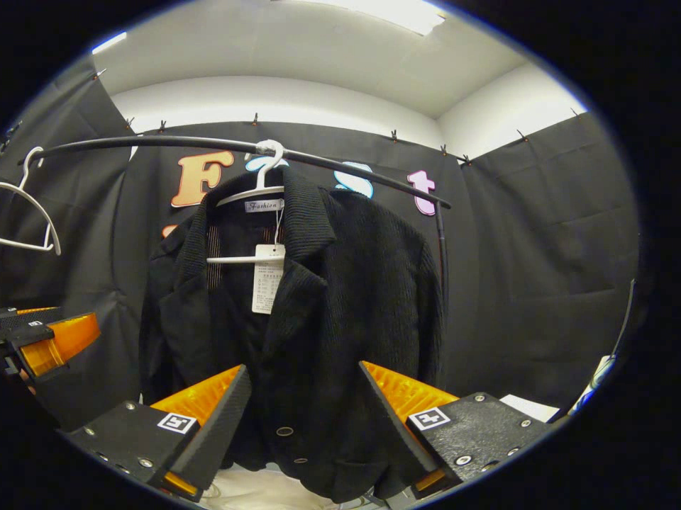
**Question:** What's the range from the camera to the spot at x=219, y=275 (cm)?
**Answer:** ~29.0 centimeters

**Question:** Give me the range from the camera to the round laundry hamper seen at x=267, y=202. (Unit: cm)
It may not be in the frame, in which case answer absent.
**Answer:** absent

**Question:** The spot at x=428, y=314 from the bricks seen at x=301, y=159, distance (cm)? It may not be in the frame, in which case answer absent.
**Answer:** absent

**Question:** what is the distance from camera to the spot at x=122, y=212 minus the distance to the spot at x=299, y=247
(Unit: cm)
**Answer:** ~43.7 centimeters

